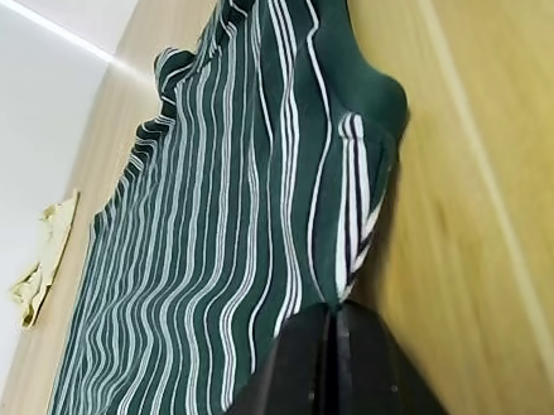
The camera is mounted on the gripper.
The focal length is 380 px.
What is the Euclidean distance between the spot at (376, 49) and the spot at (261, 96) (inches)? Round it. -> 2
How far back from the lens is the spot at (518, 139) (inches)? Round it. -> 3
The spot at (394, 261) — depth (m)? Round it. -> 0.09
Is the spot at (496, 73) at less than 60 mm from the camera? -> no
